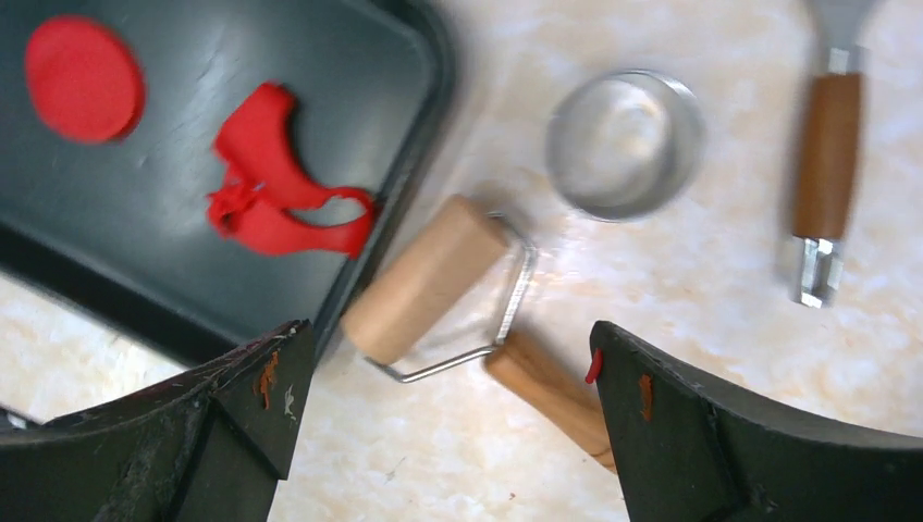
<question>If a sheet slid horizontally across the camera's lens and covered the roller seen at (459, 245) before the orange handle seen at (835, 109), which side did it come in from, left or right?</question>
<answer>left</answer>
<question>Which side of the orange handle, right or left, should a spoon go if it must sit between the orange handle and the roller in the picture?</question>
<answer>left</answer>
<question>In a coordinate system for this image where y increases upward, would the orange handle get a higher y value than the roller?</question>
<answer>yes</answer>
